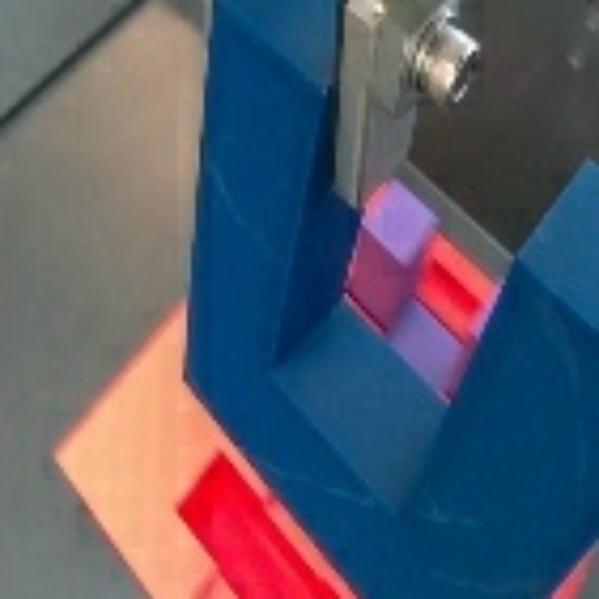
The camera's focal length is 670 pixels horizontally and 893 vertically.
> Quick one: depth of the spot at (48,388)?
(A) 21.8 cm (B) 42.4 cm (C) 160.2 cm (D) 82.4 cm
B
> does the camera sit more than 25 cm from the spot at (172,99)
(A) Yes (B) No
A
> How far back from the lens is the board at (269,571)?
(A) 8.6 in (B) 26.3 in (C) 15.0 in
C
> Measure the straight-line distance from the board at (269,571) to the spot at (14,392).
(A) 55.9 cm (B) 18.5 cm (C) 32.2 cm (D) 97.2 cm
B
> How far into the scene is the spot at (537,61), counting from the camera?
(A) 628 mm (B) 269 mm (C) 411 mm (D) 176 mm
C
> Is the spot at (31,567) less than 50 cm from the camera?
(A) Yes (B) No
A
